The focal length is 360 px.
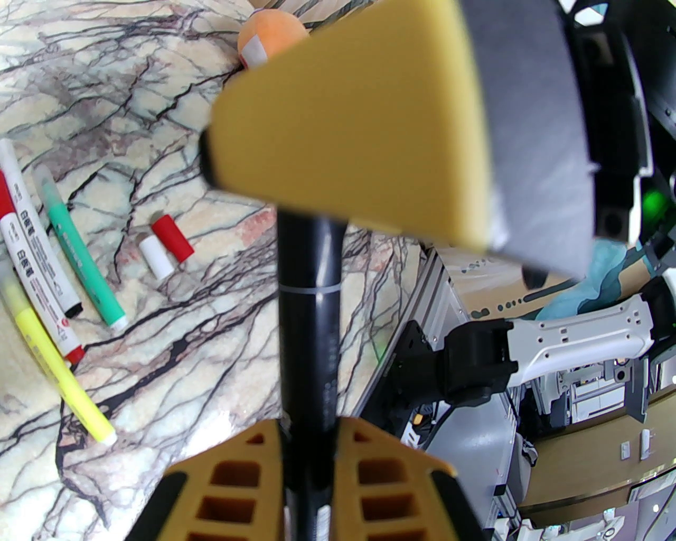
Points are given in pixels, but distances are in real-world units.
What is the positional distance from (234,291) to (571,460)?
3328mm

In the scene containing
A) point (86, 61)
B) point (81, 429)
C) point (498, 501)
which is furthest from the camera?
point (498, 501)

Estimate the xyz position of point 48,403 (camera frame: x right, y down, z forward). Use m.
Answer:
(-0.160, 0.089, 0.156)

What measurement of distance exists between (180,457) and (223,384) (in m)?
0.070

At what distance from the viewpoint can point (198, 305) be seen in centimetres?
26.5

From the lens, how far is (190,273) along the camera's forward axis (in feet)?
0.887

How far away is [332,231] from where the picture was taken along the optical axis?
0.069 m

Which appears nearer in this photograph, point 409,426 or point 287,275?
point 287,275

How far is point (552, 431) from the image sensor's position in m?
2.224

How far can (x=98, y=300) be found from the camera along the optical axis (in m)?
0.199

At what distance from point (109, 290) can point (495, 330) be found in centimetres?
34.8

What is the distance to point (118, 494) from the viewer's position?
0.162m

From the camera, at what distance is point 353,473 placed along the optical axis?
2.50 inches

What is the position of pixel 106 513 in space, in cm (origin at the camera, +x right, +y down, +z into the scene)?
(-13.0, 16.4, 14.9)

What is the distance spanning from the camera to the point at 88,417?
0.534 feet

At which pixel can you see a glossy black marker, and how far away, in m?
[309,327], 0.071 m

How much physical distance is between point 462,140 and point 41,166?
27.6 cm

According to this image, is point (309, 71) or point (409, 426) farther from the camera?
point (409, 426)
